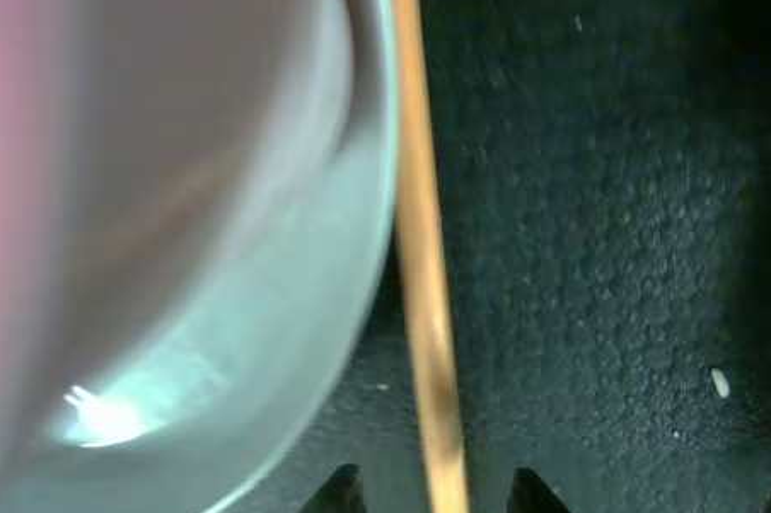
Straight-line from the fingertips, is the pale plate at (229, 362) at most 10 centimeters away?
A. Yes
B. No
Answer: A. Yes
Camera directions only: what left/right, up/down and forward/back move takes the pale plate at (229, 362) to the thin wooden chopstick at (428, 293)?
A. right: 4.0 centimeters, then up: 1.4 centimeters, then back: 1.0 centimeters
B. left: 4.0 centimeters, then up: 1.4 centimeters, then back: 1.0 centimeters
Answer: A. right: 4.0 centimeters, then up: 1.4 centimeters, then back: 1.0 centimeters
